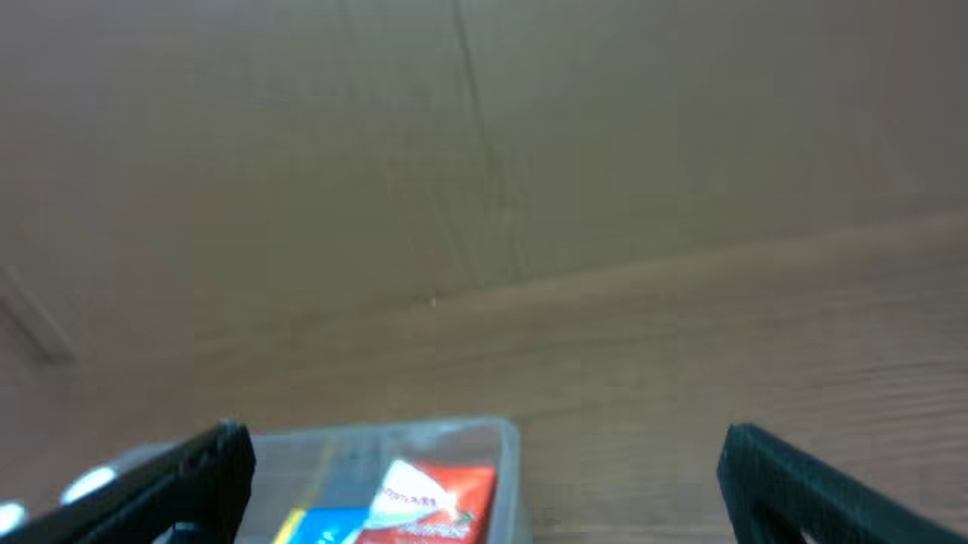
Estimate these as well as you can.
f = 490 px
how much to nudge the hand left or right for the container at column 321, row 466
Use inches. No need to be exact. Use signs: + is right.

-5

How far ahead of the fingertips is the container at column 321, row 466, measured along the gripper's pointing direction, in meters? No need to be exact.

0.19

